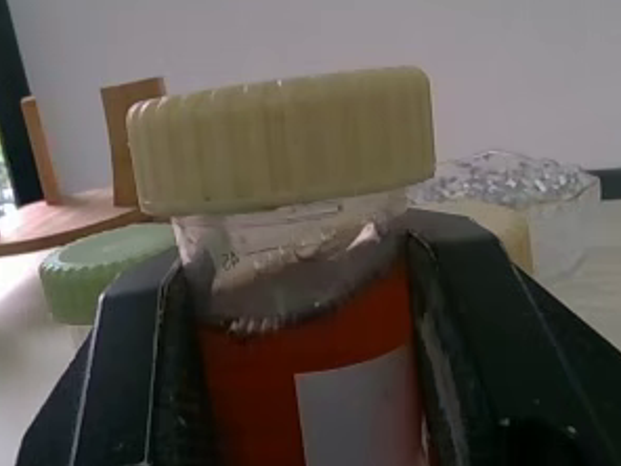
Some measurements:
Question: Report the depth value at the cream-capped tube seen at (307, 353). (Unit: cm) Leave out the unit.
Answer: 8.2

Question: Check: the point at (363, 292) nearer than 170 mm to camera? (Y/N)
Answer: Y.

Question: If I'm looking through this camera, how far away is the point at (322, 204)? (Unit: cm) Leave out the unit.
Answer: 8.0

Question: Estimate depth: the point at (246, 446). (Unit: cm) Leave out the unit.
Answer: 8.4

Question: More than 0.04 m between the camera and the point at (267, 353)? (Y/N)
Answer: Y.

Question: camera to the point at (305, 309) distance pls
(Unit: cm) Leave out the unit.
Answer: 8.2

